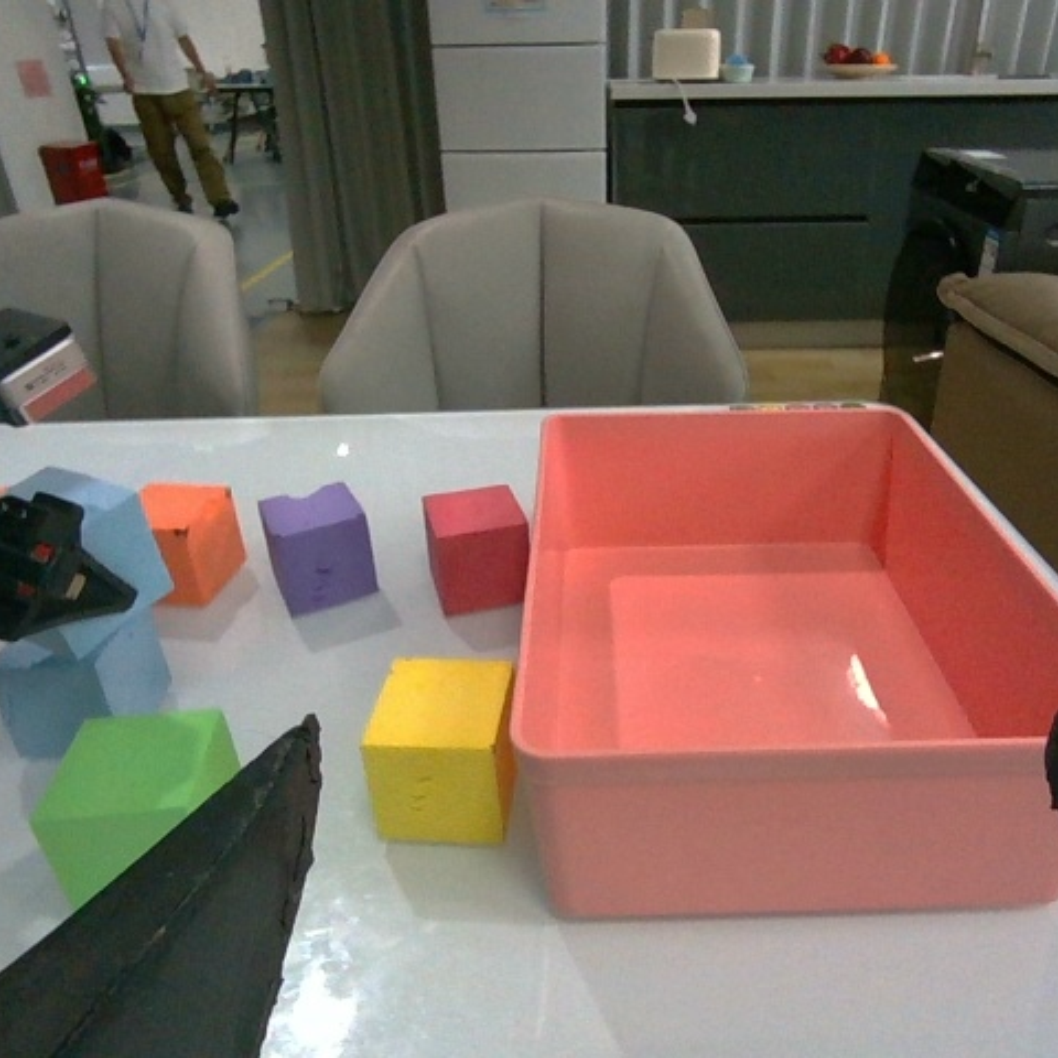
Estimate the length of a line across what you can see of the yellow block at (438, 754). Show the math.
True size ≈ 8.4 cm
Edge pixels: (438, 660), (438, 840)
Size in pixels = 840 - 660 = 180 px
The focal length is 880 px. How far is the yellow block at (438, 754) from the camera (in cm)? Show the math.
Depth = focal length * true size / size in pixels = 880 * 8.4 / 180 = 41.1 cm
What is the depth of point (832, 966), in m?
0.357
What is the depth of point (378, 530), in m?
0.680
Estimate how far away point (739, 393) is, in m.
0.967
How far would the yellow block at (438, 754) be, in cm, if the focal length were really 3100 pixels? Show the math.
Depth = focal length * true size / size in pixels = 3100 * 8.4 / 180 = 144.7 cm
